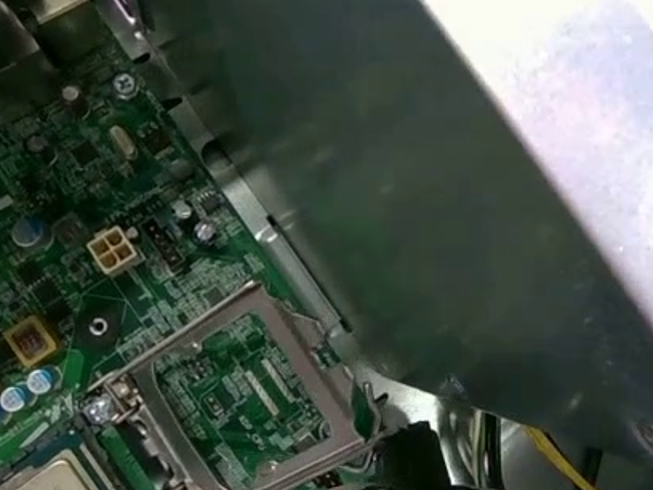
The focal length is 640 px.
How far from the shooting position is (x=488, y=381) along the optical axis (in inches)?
4.31

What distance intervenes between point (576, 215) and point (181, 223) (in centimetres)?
14.8

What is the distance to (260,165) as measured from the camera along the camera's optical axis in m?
0.165

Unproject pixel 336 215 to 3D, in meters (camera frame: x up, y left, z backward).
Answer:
(0.006, -0.002, -0.130)

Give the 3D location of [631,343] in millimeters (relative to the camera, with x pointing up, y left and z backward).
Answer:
(-10, -30, -60)

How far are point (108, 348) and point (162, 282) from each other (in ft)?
0.075

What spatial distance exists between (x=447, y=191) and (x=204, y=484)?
0.136m

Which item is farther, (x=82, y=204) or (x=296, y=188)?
(x=82, y=204)

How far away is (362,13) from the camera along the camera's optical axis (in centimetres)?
6.7

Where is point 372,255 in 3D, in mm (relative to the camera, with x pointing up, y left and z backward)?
(-2, -9, -126)

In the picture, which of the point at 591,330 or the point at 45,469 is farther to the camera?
the point at 45,469

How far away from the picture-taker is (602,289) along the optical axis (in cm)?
5.9

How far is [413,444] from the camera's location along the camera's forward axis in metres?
0.140

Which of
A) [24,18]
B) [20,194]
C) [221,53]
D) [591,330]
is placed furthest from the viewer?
[20,194]

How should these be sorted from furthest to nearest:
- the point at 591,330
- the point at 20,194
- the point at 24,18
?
1. the point at 20,194
2. the point at 24,18
3. the point at 591,330

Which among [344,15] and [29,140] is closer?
[344,15]

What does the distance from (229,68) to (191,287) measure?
0.077 meters

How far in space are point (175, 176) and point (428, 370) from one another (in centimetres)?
9.6

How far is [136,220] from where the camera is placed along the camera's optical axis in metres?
0.187

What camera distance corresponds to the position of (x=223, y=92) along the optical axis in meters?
0.150

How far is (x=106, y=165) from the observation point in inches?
7.41

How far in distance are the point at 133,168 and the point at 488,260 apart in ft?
0.452

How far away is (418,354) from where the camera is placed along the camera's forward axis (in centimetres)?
14.2
